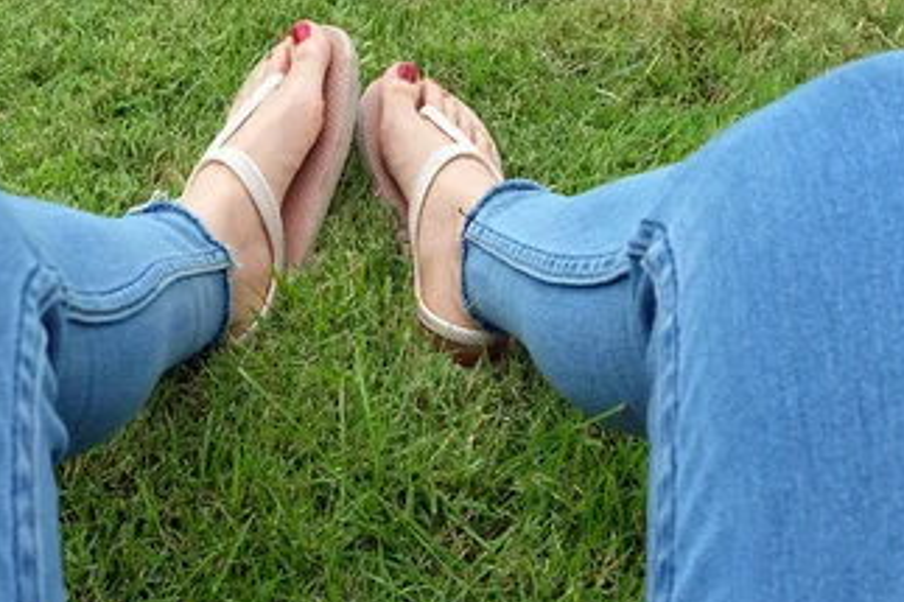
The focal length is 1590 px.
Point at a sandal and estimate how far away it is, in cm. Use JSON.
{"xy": [309, 175], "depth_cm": 98.4}
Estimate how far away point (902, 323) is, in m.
0.562
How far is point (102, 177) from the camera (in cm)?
98.0
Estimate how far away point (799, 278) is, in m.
0.576
